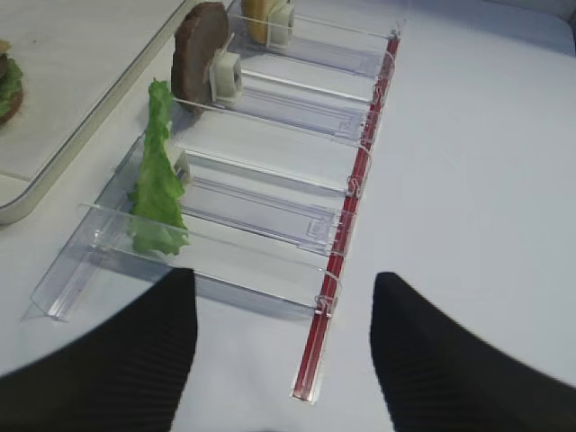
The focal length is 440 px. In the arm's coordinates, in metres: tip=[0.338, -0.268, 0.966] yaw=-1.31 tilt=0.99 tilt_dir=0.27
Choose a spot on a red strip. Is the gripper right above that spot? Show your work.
Red strip: pixel (319, 328)
Where the gripper would land: (291, 409)
Gap right in the image ≈ 0.018 m
Gap up in the image ≈ 0.049 m
Image right, in the arm's axes = (cos(yaw), sin(yaw)) = (cos(-1.31), sin(-1.31)) = (0.258, -0.966)
Image up, in the arm's axes = (-sin(yaw), cos(yaw)) = (0.966, 0.258)
Move = gap right · image right + gap up · image up = 0.018 · (0.258, -0.966) + 0.049 · (0.966, 0.258) = (0.052, -0.005) m
New position = tip + move = (0.338, -0.268) + (0.052, -0.005) = (0.390, -0.273) m
Distance to move = √(0.052² + (-0.005)²) = 0.052 m
Lined up (within 0.02 m)? 0.052 ≥ 0.02, so no
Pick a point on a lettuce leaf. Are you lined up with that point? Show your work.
Lettuce leaf: pixel (158, 191)
Where the gripper would land: (291, 409)
Gap right in the image ≈ -0.080 m
Gap up in the image ≈ 0.110 m
Image right, in the arm's axes = (cos(yaw), sin(yaw)) = (cos(-1.31), sin(-1.31)) = (0.258, -0.966)
Image up, in the arm's axes = (-sin(yaw), cos(yaw)) = (0.966, 0.258)
Move = gap right · image right + gap up · image up = -0.080 · (0.258, -0.966) + 0.110 · (0.966, 0.258) = (0.086, 0.106) m
New position = tip + move = (0.338, -0.268) + (0.086, 0.106) = (0.424, -0.162) m
Distance to move = √(0.086² + 0.106²) = 0.136 m
Lined up (within 0.02 m)? 0.136 ≥ 0.02, so no
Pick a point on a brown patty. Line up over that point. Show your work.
Brown patty: pixel (202, 31)
Where the gripper would land: (291, 409)
Gap right in the image ≈ -0.067 m
Gap up in the image ≈ 0.253 m
Image right, in the arm's axes = (cos(yaw), sin(yaw)) = (cos(-1.31), sin(-1.31)) = (0.258, -0.966)
Image up, in the arm's axes = (-sin(yaw), cos(yaw)) = (0.966, 0.258)
Move = gap right · image right + gap up · image up = -0.067 · (0.258, -0.966) + 0.253 · (0.966, 0.258) = (0.227, 0.130) m
New position = tip + move = (0.338, -0.268) + (0.227, 0.130) = (0.565, -0.138) m
Distance to move = √(0.227² + 0.130²) = 0.262 m
Lined up before moving (within 0.02 m)? 0.262 ≥ 0.02, so no
